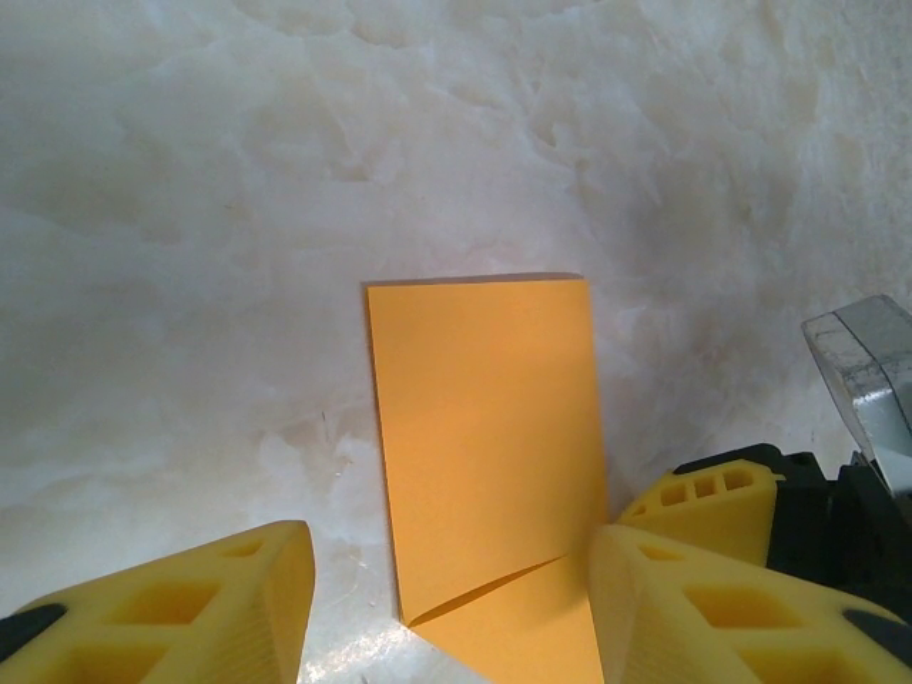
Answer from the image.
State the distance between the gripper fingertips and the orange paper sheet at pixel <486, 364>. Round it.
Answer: About 10 cm straight-line.
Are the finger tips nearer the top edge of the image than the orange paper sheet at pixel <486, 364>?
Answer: No.
